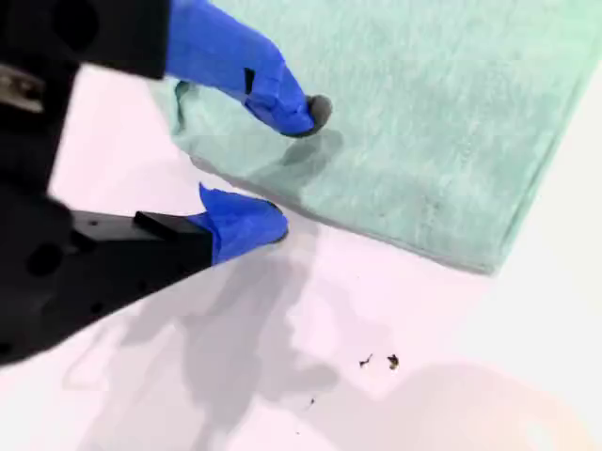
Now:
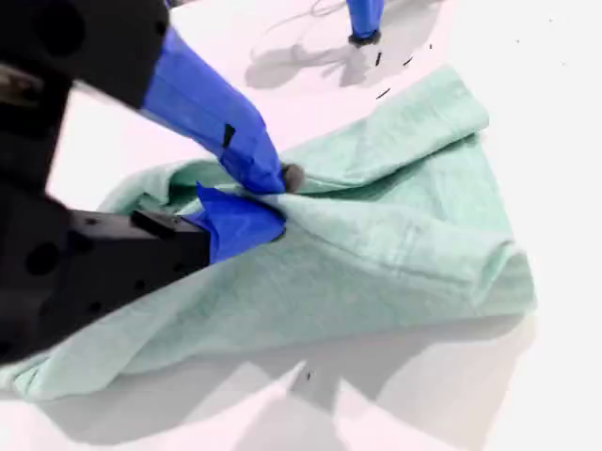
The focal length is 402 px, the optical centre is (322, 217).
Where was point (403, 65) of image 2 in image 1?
out of view
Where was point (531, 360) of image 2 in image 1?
out of view
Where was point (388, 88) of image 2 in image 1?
out of view
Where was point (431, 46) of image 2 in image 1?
out of view
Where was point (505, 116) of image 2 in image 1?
out of view
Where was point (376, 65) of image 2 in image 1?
out of view
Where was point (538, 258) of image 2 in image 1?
out of view
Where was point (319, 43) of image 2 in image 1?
out of view
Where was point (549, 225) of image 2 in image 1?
out of view
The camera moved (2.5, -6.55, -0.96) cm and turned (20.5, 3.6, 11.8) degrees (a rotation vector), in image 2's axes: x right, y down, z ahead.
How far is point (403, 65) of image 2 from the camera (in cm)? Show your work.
Same point in image 1: out of view, so can't triangulate
Estimated depth ~ 23.9 cm
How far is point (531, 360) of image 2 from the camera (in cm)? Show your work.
Same point in image 1: out of view, so can't triangulate
Estimated depth ~ 13.4 cm
